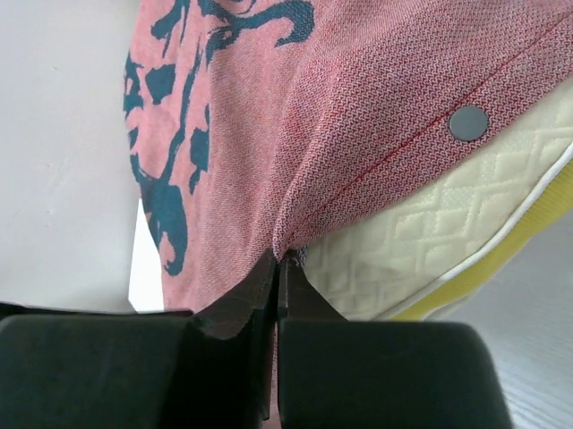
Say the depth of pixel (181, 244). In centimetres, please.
28.9 centimeters
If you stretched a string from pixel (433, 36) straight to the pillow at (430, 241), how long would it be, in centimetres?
7.3 centimeters
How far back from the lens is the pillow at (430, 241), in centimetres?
13.0 centimeters
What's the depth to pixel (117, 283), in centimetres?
78.6 centimeters
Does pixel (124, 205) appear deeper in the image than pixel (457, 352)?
yes
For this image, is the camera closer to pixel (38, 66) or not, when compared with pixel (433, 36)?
no
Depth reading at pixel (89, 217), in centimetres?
74.0 centimeters
